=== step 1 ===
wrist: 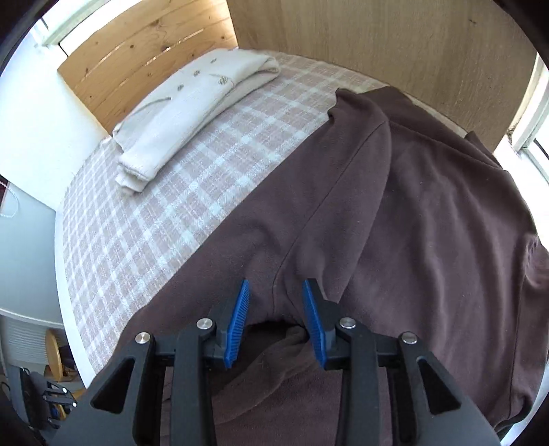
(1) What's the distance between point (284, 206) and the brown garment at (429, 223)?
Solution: The Euclidean distance from point (284, 206) to the brown garment at (429, 223) measures 12 centimetres.
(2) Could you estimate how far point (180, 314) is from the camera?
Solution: Point (180, 314) appears at a camera distance of 14 centimetres.
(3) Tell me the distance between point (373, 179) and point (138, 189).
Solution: The straight-line distance between point (373, 179) and point (138, 189) is 26 centimetres.
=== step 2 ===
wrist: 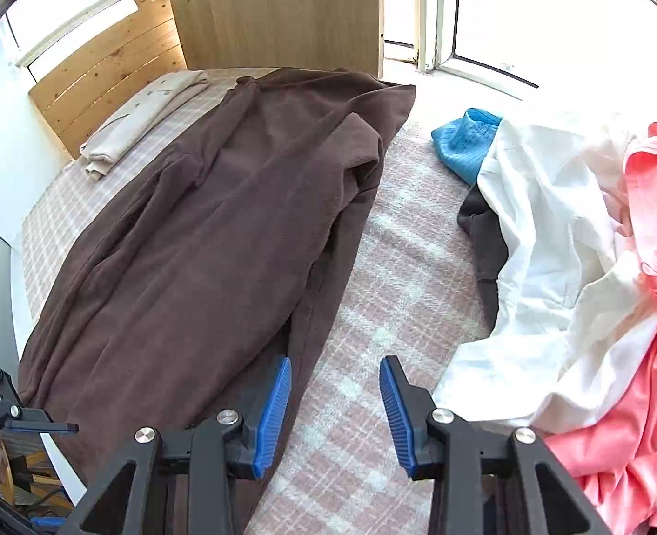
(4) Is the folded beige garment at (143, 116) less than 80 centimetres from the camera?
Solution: Yep.
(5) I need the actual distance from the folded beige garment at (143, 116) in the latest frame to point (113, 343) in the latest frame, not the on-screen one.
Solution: The folded beige garment at (143, 116) in the latest frame and point (113, 343) in the latest frame sit about 40 centimetres from each other.
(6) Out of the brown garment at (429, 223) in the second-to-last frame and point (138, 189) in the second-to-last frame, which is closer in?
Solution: Comparing the brown garment at (429, 223) in the second-to-last frame with point (138, 189) in the second-to-last frame, the nearer to the camera is the brown garment at (429, 223) in the second-to-last frame.
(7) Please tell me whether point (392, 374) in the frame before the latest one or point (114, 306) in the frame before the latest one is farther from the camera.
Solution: Of the two, point (392, 374) in the frame before the latest one and point (114, 306) in the frame before the latest one, the farther is point (114, 306) in the frame before the latest one.
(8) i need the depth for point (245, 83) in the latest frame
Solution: From the lens, point (245, 83) in the latest frame is about 34 centimetres away.
